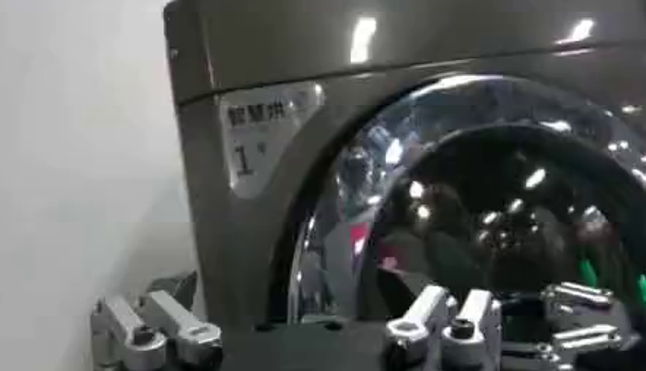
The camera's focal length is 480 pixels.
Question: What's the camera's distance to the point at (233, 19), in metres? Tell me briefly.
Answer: The point at (233, 19) sits 0.537 metres from the camera.

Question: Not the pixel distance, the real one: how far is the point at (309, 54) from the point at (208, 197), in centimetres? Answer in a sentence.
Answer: A straight line from the point at (309, 54) to the point at (208, 197) would be 20.1 centimetres long.

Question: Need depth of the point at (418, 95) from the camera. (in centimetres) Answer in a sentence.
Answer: The estimated depth of the point at (418, 95) from the camera is 55.6 centimetres.

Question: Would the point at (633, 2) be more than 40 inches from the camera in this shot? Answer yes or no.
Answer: no

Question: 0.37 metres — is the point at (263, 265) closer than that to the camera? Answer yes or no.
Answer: no

